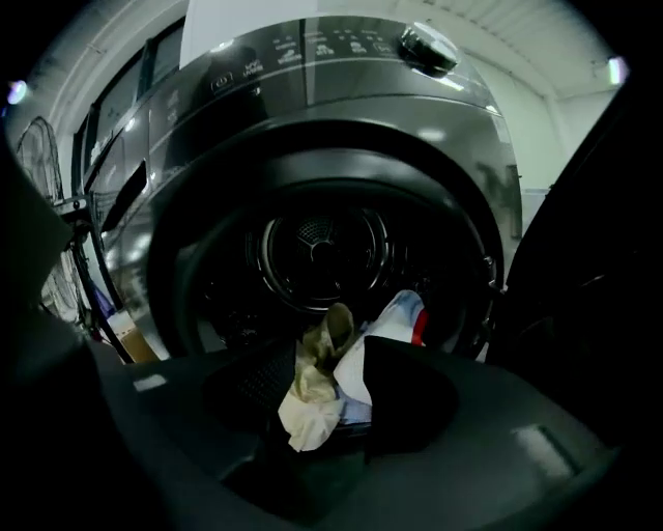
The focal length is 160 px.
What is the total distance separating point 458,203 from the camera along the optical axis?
115mm

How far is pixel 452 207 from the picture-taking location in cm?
11.6

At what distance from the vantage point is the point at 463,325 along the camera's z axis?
17.0 cm
